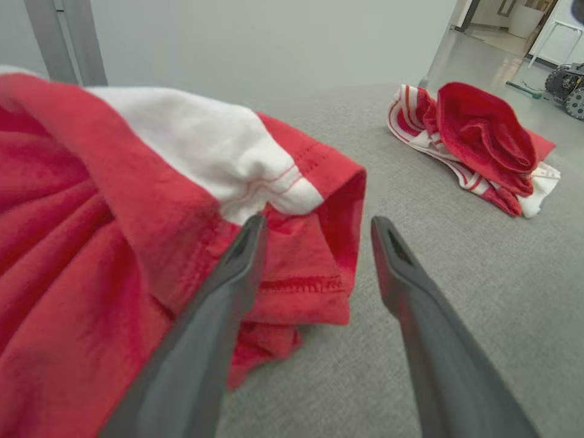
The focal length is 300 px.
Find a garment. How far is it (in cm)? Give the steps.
Location: (462, 129)
Edges: (404, 85), (548, 194)
Apparent size = sqrt((548 - 404)^2 + (194 - 85)^2) = 181 px
True size ≈ 18.5 cm
Distance = focal length * true size / apparent size = 300 * 18.5 / 181 = 30.7 cm
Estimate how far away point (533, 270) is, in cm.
22.1
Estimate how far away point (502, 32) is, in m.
3.782
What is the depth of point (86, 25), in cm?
43.5
